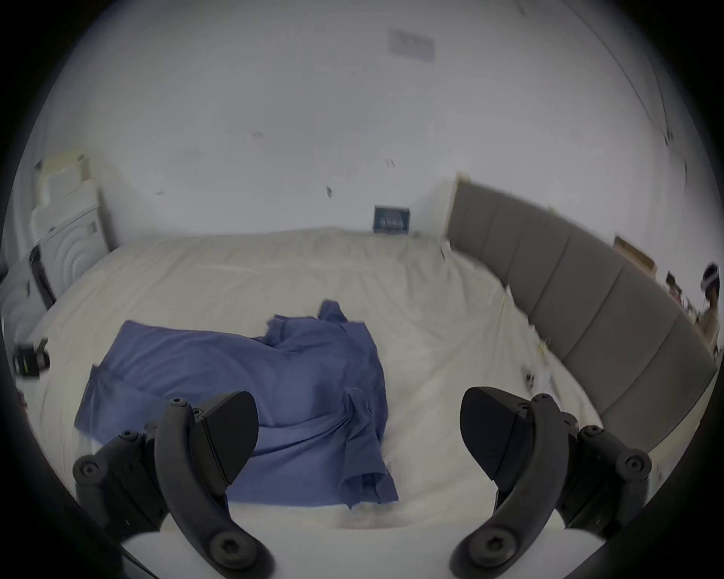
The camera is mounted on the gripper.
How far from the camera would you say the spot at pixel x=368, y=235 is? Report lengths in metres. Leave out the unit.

1.063

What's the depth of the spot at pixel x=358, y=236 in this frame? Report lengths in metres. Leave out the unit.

1.047

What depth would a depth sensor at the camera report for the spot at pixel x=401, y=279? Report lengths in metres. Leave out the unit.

0.677

